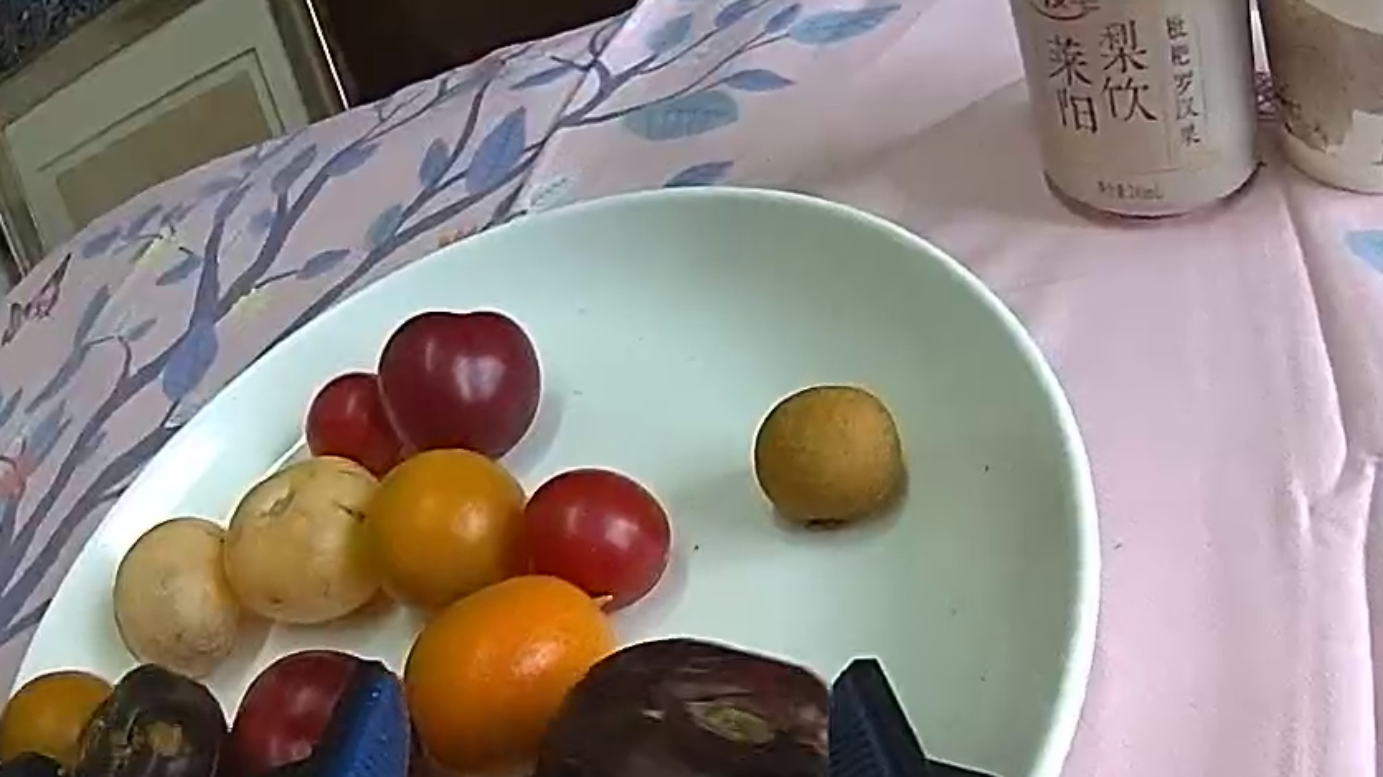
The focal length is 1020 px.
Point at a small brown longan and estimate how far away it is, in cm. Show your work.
Position in the image: (827, 452)
Opposite edges: (754, 474), (902, 441)
Span in pixels = sqrt((902 - 754)^2 + (474 - 441)^2) = 152 px
True span: about 3.0 cm
Distance from the camera = focal length * true span / span in pixels = 1020 * 3.0 / 152 = 20.1 cm
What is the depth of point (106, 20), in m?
1.101
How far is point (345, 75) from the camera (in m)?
1.064
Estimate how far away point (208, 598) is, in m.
0.232
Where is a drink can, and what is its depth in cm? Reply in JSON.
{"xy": [1129, 32], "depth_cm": 20.4}
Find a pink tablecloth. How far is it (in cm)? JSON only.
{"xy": [1360, 461], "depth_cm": 16.5}
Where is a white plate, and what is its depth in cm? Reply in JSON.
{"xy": [882, 329], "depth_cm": 21.9}
